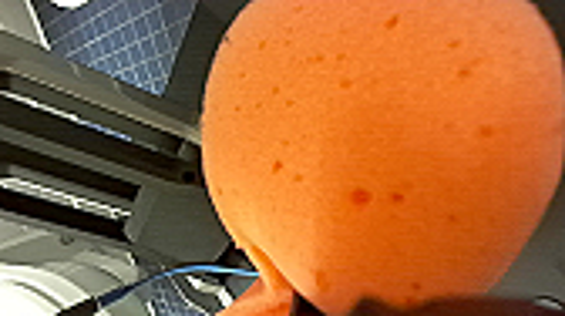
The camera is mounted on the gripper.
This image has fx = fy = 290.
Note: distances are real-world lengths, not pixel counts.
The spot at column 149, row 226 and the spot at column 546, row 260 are 30.5 centimetres apart.
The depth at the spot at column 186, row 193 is 21.7 centimetres.
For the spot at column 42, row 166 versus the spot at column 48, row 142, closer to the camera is the spot at column 48, row 142.
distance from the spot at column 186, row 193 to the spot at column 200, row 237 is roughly 5.6 centimetres
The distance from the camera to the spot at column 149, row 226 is 23.8 centimetres.
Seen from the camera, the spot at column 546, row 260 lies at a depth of 21.7 centimetres.
